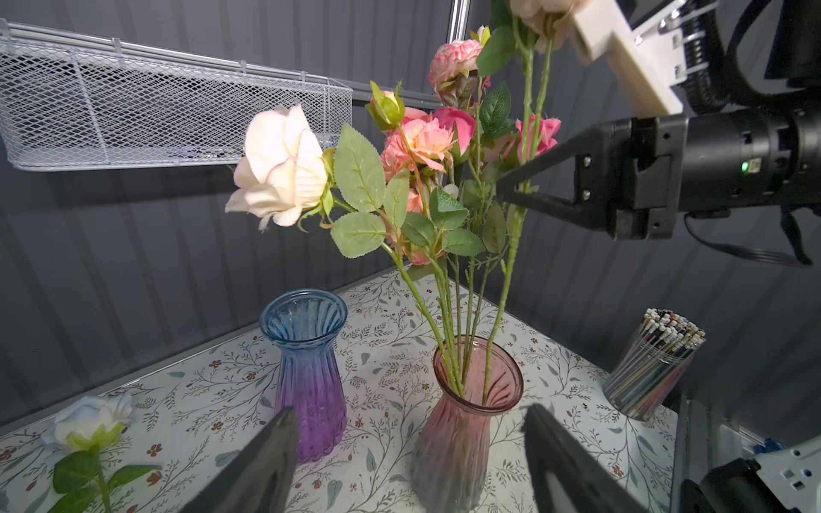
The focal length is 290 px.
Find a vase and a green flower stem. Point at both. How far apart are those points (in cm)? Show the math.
Vase: pixel (303, 319), depth: about 39.0 cm
Green flower stem: pixel (394, 257), depth: about 27.0 cm
Gap in the image plane: about 15.2 cm
Depth gap = 39.0 - 27.0 = 12.0 cm
Straight-line distance = sqrt(gap in the image plane^2 + depth gap^2) = sqrt(15.2^2 + 12.0^2) = 19.4 cm
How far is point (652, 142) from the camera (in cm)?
16.2
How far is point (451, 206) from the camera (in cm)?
23.3
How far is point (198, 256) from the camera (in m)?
0.53
